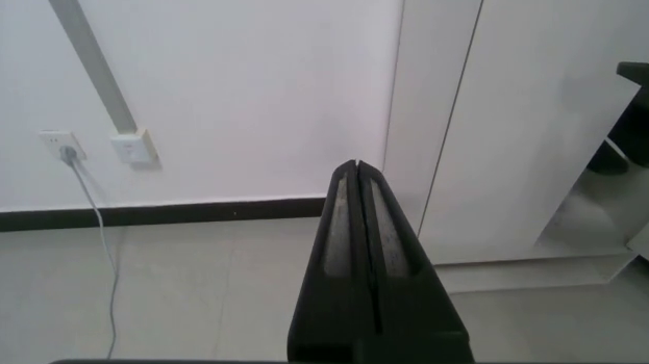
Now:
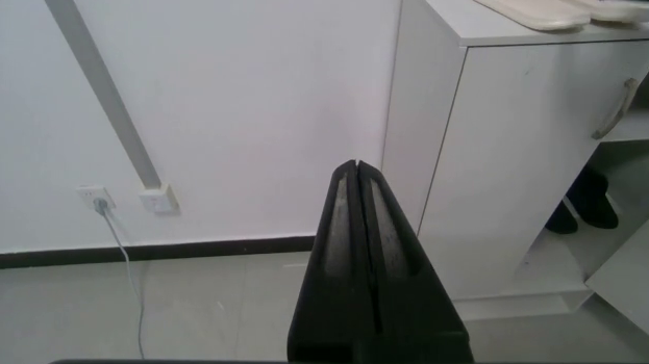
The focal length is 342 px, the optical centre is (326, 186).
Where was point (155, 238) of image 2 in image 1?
[134, 199]
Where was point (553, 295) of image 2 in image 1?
[588, 266]
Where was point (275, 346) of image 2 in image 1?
[266, 322]
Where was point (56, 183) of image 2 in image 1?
[15, 125]
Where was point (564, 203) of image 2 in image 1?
[606, 146]
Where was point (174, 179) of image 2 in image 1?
[151, 125]
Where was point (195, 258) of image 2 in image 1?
[179, 224]
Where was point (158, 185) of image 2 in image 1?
[134, 130]
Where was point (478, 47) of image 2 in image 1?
out of view
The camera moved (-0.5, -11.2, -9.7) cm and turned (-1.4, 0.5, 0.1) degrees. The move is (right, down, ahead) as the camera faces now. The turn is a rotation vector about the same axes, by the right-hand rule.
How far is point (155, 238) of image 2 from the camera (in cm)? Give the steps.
Match in image 1: (134, 199)
Lens distortion: small
Without the rotation = (134, 199) rotated by (1.4, -0.5, -0.1) degrees = (130, 191)
Shift in y = 191 - 238 = -47 px
Pixels from centre = 191 - 186 = 5 px
Depth = (focal length * move down - pixels from centre * move ahead) / shift = (342 * (-11.2) - 5 * (-9.7)) / (-47) = (-3830.4 - (-48.5)) / (-47) = -3781.9 / (-47) = 80.5 cm
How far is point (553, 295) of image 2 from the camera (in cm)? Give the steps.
Match in image 1: (588, 266)
Lens distortion: small
Without the rotation = (588, 266) rotated by (1.4, -0.5, -0.1) degrees = (582, 256)
Shift in y = 256 - 295 = -39 px
Pixels from centre = 256 - 186 = 70 px
Depth = (focal length * move down - pixels from centre * move ahead) / shift = (342 * (-11.2) - 70 * (-9.7)) / (-39) = (-3830.4 - (-679)) / (-39) = -3151.4 / (-39) = 80.8 cm
